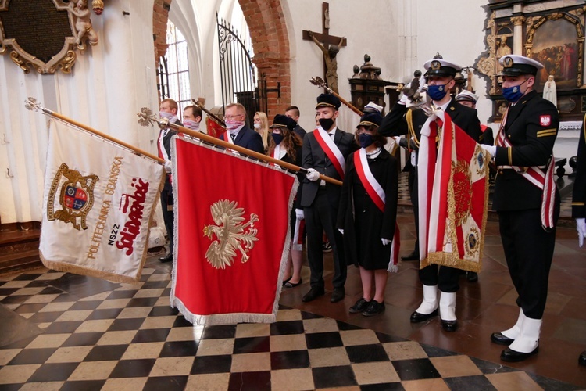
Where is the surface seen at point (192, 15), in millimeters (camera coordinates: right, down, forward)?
(-3275, -5875, 15109)

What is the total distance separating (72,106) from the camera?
5.72m

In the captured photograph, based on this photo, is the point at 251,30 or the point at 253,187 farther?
the point at 251,30

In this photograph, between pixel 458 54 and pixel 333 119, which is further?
pixel 458 54

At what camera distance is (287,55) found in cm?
840

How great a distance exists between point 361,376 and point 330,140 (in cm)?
192

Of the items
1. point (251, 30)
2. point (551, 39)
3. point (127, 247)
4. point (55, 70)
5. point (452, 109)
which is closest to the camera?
point (452, 109)

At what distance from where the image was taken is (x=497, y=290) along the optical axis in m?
4.12

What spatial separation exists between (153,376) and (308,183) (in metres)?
1.92

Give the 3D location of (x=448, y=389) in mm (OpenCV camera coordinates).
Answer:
(887, 1101, 2637)

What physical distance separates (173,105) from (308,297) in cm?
257

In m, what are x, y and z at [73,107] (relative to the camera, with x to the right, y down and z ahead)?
(-2.71, -1.09, 5.72)

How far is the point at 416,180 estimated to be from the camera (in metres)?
4.07

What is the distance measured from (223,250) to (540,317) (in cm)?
206

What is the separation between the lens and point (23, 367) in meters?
3.12

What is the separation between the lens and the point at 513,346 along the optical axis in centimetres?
293

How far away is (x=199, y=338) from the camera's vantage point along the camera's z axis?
344cm

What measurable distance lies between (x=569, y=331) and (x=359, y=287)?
5.62 feet

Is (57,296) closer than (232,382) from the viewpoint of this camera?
No

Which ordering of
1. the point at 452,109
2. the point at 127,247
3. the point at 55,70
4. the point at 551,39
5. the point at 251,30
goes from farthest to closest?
the point at 551,39 → the point at 251,30 → the point at 55,70 → the point at 127,247 → the point at 452,109

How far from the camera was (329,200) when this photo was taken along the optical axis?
3930mm

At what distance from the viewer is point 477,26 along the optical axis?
11672 mm

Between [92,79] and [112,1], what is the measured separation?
3.09 feet
